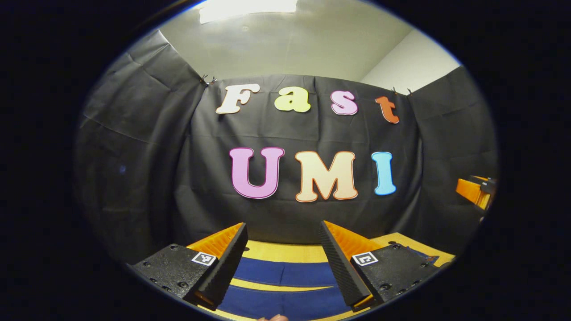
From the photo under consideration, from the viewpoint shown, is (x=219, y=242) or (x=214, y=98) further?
(x=214, y=98)

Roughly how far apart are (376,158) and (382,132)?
0.206 m

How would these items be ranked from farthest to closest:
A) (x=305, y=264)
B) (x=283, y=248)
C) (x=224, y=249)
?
1. (x=283, y=248)
2. (x=305, y=264)
3. (x=224, y=249)

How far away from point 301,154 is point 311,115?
0.857 feet

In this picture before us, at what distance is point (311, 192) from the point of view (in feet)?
2.450

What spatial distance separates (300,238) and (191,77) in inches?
57.71

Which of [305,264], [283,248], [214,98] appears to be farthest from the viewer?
[214,98]

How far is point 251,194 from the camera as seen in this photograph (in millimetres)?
774

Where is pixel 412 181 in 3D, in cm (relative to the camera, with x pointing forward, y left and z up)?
(69.5, -82.1, -12.6)

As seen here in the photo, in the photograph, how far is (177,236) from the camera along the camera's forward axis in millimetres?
665

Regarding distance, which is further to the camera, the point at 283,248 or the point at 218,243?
the point at 283,248

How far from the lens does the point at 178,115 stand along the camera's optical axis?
72.2 cm

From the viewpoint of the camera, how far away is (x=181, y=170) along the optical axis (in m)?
0.798

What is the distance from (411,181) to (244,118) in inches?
46.11

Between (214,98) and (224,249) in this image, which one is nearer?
(224,249)

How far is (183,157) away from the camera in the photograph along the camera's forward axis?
814 millimetres

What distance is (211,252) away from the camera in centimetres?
7.5

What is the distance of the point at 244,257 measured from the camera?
0.533 m

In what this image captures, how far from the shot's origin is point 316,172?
2.459 ft

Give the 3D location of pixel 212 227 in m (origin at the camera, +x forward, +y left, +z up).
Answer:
(0.800, 0.514, -0.482)

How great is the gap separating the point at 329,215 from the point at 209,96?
3.978 ft

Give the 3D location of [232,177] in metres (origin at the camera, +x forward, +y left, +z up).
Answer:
(0.779, 0.317, -0.085)

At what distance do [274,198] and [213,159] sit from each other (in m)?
0.454
